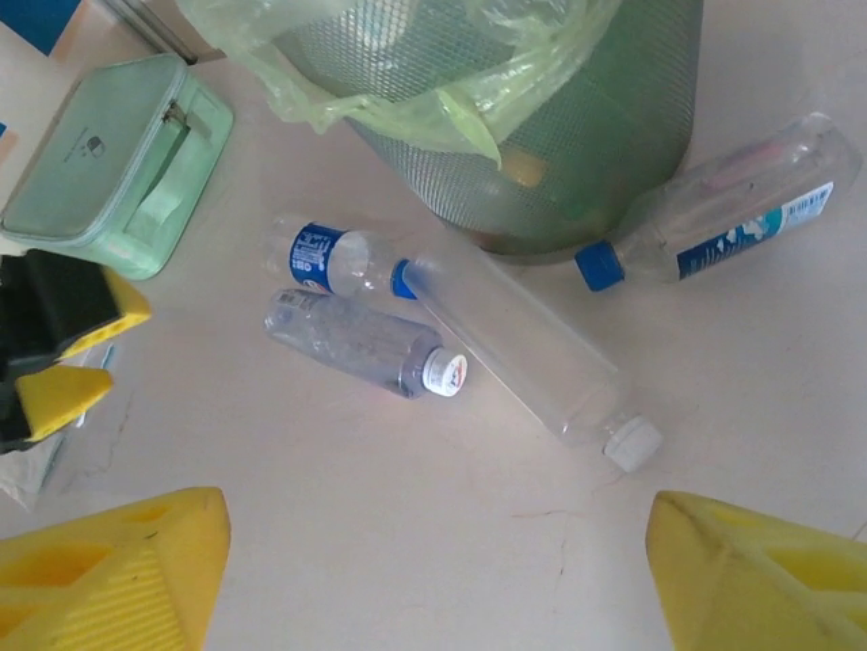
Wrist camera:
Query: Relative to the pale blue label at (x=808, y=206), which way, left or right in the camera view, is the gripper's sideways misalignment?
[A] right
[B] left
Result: [B]
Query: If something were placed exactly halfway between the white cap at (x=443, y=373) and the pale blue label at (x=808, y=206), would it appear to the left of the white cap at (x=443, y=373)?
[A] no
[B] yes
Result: [A]
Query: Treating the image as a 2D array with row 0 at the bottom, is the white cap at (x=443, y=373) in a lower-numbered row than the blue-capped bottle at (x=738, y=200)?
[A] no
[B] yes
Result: [B]
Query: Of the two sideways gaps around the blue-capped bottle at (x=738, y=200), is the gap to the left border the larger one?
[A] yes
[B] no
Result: [A]
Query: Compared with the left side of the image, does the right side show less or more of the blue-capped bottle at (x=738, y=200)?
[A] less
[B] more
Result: [B]
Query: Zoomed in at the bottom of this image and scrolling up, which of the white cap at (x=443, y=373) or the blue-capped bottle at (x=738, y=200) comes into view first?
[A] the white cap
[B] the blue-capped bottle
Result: [A]
